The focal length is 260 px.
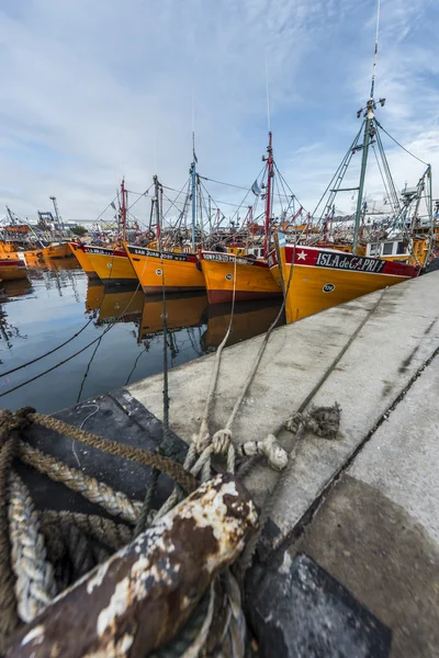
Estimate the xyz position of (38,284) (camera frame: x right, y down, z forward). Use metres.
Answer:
(-12.14, -2.99, 17.61)

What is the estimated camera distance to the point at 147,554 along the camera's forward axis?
70 cm

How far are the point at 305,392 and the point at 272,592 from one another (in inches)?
57.6

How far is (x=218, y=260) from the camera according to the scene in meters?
10.5

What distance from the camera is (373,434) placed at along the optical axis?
1.65 metres

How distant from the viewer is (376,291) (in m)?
7.23

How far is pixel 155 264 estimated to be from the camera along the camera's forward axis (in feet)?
41.6

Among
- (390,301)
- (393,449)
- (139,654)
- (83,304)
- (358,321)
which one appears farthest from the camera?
(83,304)

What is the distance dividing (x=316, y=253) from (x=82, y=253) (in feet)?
57.7

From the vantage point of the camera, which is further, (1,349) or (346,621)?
(1,349)

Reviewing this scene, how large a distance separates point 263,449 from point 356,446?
59 centimetres

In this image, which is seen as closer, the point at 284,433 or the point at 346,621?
the point at 346,621

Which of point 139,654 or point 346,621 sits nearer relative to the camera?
point 139,654

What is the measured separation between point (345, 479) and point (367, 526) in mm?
231

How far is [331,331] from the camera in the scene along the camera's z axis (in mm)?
3789

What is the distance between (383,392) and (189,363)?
1.78 metres

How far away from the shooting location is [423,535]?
1.08 meters

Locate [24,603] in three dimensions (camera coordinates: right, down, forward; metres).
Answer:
(-0.52, 0.73, 0.70)

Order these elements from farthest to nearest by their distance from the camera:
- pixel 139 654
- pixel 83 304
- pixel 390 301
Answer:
pixel 83 304 → pixel 390 301 → pixel 139 654

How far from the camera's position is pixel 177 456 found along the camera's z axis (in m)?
1.42

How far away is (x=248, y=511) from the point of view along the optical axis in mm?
877

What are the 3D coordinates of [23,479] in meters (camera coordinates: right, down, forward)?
(-0.98, 0.76, 1.31)

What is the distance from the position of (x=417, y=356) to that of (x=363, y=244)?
22408mm
